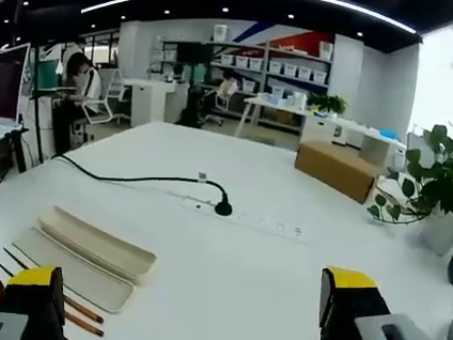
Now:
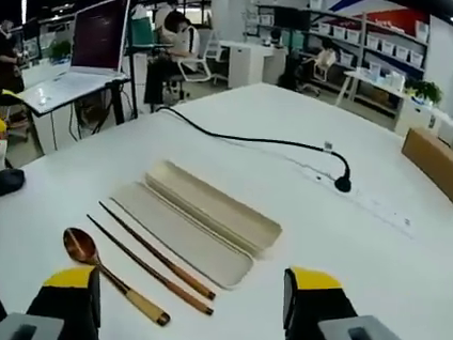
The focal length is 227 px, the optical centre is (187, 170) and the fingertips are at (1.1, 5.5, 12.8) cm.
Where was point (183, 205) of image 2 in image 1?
[70, 246]
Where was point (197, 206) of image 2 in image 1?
[81, 246]
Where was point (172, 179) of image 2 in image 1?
[60, 222]
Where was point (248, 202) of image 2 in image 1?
[126, 238]
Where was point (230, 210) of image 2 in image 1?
[110, 246]
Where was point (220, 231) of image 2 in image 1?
[103, 265]
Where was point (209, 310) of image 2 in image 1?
[100, 332]
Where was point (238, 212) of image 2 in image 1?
[118, 247]
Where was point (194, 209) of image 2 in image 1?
[80, 248]
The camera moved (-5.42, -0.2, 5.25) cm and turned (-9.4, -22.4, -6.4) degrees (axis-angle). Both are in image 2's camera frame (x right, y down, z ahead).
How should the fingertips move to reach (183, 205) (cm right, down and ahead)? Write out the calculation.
In image 1: (70, 246)
Lens distortion: too large to triangulate
Depth ≈ 33.4 cm
Right of the camera = (x - centre x) × depth / focal length = (183 - 187) × 33.4 / 227 = -0.6 cm
Down from the camera = (y - centre y) × depth / focal length = (205 - 170) × 33.4 / 227 = 5.1 cm
Offset = (right, down, depth) - fingertips = (-0.6, 5.1, 33.4) - (1.1, 5.5, 12.8) = (-1.7, -0.4, 20.6) cm
Is that point where the fingertips would close? no
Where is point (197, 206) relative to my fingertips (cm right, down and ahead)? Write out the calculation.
In image 1: (81, 246)
Lens distortion: too large to triangulate
Depth ≈ 32.2 cm
Right of the camera = (x - centre x) × depth / focal length = (197 - 187) × 32.2 / 227 = 1.4 cm
Down from the camera = (y - centre y) × depth / focal length = (206 - 170) × 32.2 / 227 = 5.1 cm
Offset = (right, down, depth) - fingertips = (1.4, 5.1, 32.2) - (1.1, 5.5, 12.8) = (0.3, -0.4, 19.4) cm
Is that point where the fingertips would close? no
